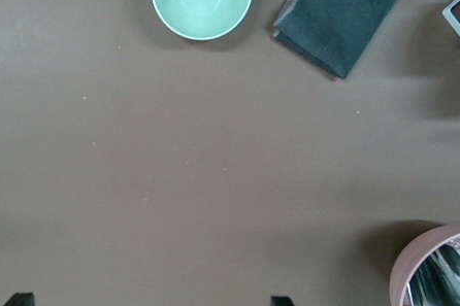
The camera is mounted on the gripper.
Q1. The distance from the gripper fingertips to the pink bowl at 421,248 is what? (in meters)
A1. Around 0.446 meters

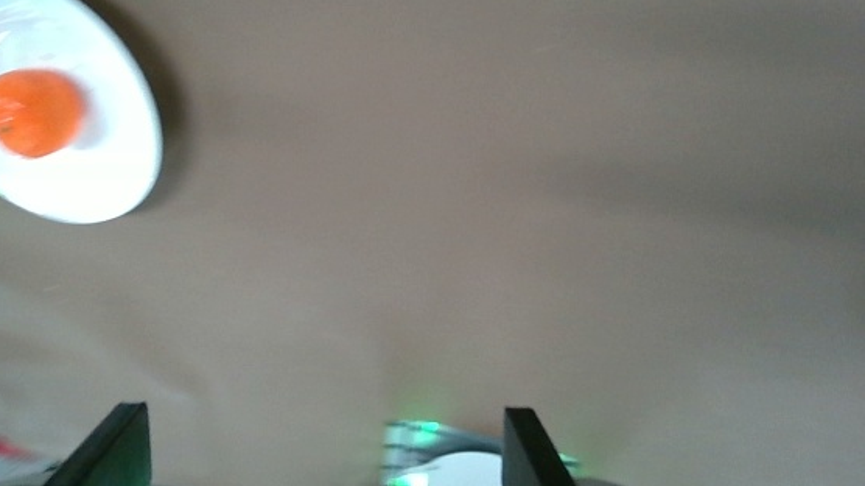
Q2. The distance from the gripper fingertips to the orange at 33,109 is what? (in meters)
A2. Around 0.430 meters

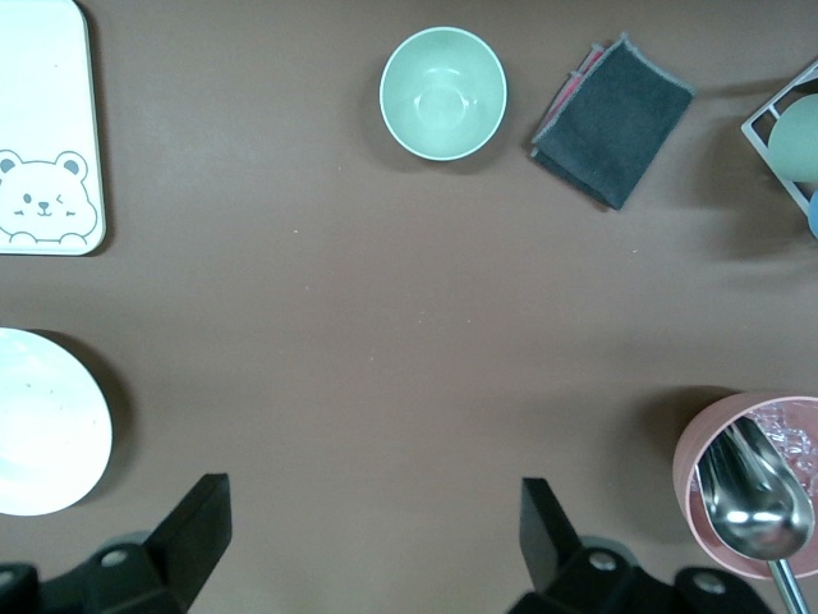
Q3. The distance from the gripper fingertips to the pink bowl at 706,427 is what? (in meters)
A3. Around 0.446 meters

